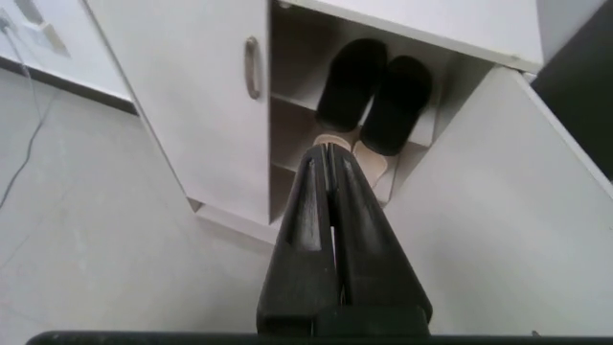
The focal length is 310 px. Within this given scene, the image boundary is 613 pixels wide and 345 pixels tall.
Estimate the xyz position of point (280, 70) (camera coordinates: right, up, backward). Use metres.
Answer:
(-0.045, 0.190, -0.592)

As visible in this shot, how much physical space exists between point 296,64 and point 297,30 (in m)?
0.079

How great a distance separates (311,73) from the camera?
23.18 inches

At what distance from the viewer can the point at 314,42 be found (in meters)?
0.608

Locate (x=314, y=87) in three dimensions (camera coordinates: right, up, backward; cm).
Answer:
(2.0, 15.3, -57.6)

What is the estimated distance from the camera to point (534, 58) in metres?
0.342

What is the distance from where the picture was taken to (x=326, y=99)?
0.553m

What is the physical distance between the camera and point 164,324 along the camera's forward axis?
828mm

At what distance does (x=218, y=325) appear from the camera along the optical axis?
32.67 inches

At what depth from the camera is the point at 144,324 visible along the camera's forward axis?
2.711 feet

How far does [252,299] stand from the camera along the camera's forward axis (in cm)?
85.2

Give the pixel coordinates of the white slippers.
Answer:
[378, 172]
